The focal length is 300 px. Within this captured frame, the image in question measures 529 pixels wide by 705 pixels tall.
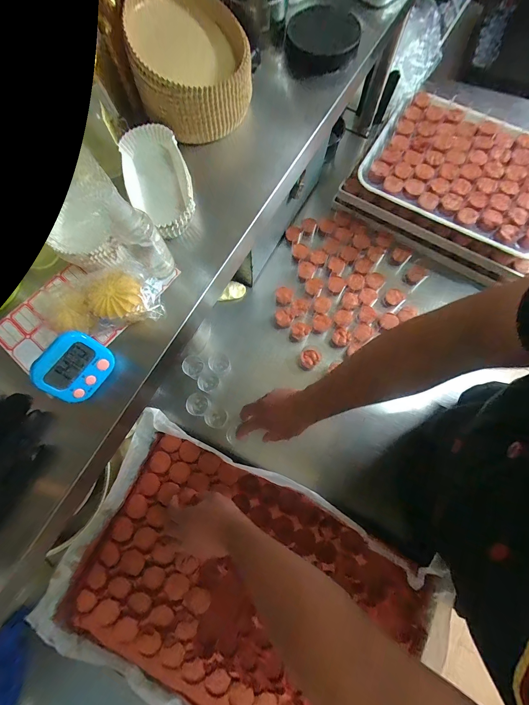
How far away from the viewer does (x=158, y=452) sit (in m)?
0.578

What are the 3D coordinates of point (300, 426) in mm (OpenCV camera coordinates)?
(59, 131, 511)

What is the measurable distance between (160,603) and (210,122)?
0.764 metres

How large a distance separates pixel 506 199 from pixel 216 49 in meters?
0.612

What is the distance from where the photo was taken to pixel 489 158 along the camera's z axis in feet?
2.189

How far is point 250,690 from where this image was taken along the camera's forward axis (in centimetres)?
47.8

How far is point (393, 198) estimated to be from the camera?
65.4 centimetres

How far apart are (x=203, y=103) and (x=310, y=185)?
18.49 inches

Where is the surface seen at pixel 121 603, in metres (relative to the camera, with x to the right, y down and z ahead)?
(-0.255, 0.449, 0.506)

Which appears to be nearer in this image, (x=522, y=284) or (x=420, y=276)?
(x=522, y=284)

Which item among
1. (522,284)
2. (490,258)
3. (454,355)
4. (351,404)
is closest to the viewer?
(522,284)

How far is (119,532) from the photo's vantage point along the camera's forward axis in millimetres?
540

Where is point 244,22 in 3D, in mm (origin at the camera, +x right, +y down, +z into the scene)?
(-33, -505, 468)

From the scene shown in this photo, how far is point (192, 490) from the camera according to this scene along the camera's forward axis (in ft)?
1.846

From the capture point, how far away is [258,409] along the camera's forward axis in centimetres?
53.1

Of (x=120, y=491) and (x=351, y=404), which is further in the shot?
(x=120, y=491)

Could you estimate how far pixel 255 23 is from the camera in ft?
1.521

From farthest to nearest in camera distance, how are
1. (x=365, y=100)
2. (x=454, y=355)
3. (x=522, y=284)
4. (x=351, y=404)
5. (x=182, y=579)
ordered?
1. (x=365, y=100)
2. (x=182, y=579)
3. (x=351, y=404)
4. (x=454, y=355)
5. (x=522, y=284)

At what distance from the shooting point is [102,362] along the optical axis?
1.027 feet

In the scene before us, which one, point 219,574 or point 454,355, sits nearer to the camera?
point 454,355

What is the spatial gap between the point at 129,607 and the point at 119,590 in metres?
0.032

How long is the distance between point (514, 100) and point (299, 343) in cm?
97.2

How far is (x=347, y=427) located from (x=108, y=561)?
20.88 inches
